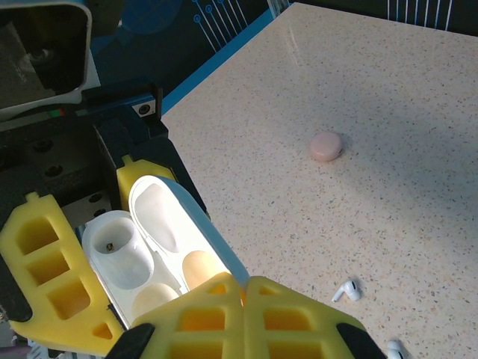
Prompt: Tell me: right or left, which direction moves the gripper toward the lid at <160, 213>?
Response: Left

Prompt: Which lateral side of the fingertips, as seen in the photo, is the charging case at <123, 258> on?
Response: Left

